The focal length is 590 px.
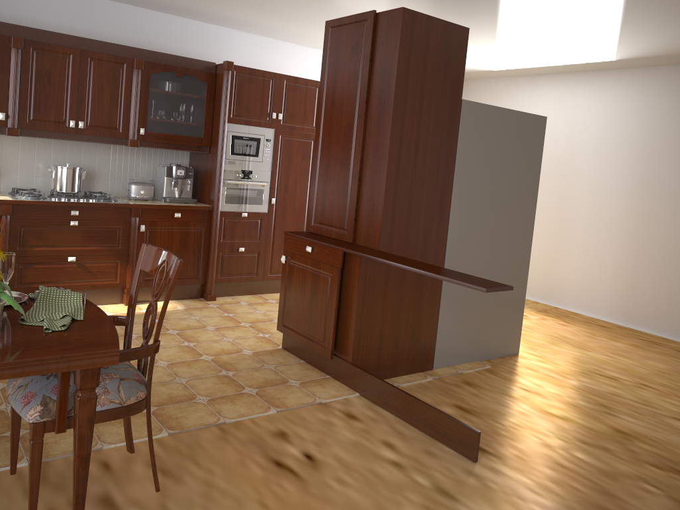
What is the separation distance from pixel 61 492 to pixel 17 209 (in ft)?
8.47

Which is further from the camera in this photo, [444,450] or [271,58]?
[271,58]

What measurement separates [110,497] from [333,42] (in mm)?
2809

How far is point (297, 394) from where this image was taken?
330 cm

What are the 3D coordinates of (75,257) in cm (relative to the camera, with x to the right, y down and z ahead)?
(-198, 2, 443)

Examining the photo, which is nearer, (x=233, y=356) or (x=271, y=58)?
(x=233, y=356)

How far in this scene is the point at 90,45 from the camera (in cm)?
434

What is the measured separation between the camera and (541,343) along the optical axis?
481 cm

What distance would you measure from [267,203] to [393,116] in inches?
89.7

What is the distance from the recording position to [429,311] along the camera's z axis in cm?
379

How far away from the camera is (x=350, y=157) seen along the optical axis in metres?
3.60

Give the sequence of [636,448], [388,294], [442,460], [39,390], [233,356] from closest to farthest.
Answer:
[39,390], [442,460], [636,448], [388,294], [233,356]

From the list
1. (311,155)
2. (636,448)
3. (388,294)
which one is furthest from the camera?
(311,155)

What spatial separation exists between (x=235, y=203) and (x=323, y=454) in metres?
2.94

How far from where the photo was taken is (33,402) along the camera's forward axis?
5.46 feet

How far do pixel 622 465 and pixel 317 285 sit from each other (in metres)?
1.83

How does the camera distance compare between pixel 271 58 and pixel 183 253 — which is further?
pixel 271 58

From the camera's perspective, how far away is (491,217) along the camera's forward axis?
4.01 metres

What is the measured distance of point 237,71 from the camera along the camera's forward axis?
16.2 ft

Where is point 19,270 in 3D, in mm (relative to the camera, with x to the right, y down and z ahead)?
(-2297, 105, 4245)

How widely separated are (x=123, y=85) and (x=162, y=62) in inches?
14.9

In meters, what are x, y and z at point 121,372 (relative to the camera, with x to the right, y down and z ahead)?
(-0.67, 0.36, 1.85)

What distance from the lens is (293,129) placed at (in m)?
5.38
